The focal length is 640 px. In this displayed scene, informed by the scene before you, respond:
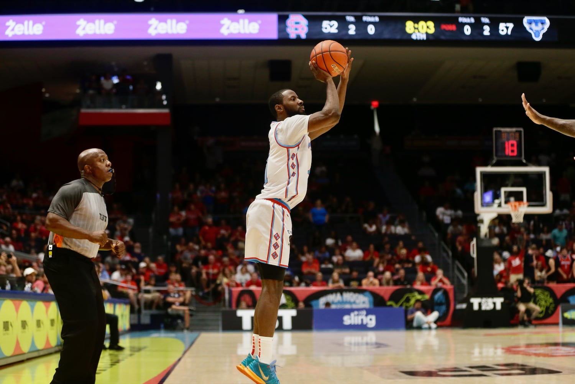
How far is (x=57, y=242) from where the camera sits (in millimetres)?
4320

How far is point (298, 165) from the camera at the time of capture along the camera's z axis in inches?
190

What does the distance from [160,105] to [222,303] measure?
288 inches

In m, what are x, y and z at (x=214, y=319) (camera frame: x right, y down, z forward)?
(-1.86, 3.26, 16.25)

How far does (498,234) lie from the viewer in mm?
20172

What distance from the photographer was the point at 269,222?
4.69m

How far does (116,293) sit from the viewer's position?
14.2 m

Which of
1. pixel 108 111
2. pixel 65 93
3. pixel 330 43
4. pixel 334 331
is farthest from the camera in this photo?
pixel 65 93

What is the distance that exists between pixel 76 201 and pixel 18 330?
14.0ft

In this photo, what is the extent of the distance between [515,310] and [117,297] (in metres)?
9.61

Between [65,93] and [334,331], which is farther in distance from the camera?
[65,93]

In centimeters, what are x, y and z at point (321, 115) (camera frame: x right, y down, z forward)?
(25, -55, 457)

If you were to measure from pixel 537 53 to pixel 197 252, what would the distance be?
13.0 m

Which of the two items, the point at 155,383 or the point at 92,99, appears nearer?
the point at 155,383

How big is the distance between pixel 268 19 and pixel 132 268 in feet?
27.7

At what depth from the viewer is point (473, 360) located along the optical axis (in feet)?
24.1

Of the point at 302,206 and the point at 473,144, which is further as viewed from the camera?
the point at 473,144

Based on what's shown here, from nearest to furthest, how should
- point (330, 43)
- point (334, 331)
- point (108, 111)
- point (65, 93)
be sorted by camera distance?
point (330, 43), point (334, 331), point (108, 111), point (65, 93)

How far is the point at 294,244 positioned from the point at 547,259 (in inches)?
302

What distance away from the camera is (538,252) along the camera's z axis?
740 inches

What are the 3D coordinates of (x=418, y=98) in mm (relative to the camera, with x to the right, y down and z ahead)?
(5907, -4217, 28578)

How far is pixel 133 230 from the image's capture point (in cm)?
1989

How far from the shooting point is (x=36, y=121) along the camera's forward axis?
24.6 m
